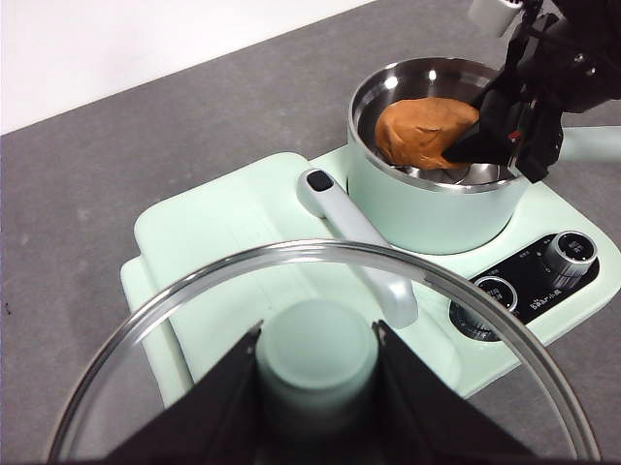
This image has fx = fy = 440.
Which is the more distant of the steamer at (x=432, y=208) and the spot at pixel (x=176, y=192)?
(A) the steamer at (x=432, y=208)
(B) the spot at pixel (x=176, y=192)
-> B
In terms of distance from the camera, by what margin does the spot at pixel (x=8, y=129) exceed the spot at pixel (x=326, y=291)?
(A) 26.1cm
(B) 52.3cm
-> A
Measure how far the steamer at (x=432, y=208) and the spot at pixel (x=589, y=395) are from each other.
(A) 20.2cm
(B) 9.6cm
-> A
